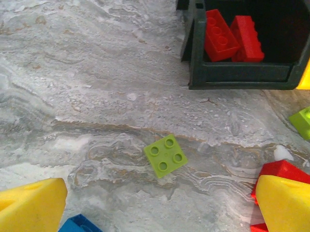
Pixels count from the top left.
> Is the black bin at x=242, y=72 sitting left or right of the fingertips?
Going by the photo, right.
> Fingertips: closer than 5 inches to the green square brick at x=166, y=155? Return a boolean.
true
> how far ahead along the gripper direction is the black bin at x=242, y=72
That'd be 0.129 meters.
